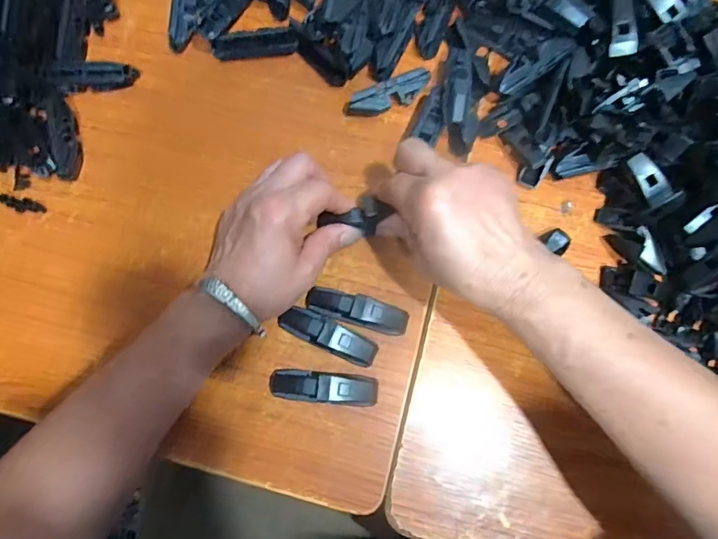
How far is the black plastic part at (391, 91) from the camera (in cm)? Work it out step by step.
Opposite edges: (343, 111), (430, 77)
Real size ≈ 7.8 cm
Size in the image = √((430 - 343)² + (111 - 77)²) = 93 px
Focal length ≈ 470 px
Distance = focal length × real size / size in the image = 470 × 7.8 / 93 = 39.4 cm
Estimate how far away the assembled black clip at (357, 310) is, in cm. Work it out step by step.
Opposite edges: (307, 293), (407, 325)
Real size ≈ 7.7 cm
Size in the image = √((407 - 307)² + (325 - 293)²) = 105 px
Distance = focal length × real size / size in the image = 470 × 7.7 / 105 = 34.5 cm
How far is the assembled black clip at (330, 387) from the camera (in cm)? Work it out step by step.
Opposite edges: (269, 382), (377, 392)
Real size ≈ 7.7 cm
Size in the image = √((377 - 269)² + (392 - 382)²) = 108 px
Distance = focal length × real size / size in the image = 470 × 7.7 / 108 = 33.5 cm
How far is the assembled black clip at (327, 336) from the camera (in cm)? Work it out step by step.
Opposite edges: (283, 314), (375, 356)
Real size ≈ 7.4 cm
Size in the image = √((375 - 283)² + (356 - 314)²) = 101 px
Distance = focal length × real size / size in the image = 470 × 7.4 / 101 = 34.4 cm
